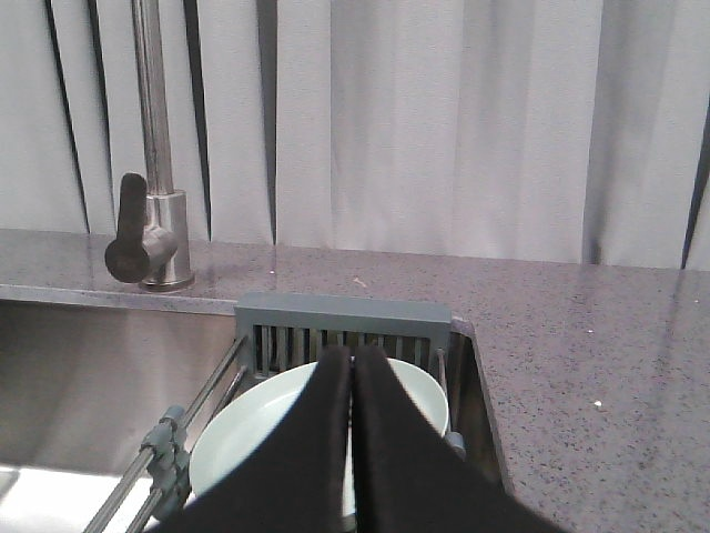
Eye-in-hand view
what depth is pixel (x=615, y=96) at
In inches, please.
25.0 inches
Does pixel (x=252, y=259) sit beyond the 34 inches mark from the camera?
no
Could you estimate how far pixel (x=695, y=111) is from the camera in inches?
24.2 inches
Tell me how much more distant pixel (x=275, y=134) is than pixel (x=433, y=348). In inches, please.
7.5 inches
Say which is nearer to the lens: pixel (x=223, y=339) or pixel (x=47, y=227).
pixel (x=223, y=339)
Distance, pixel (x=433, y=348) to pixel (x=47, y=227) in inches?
21.3 inches
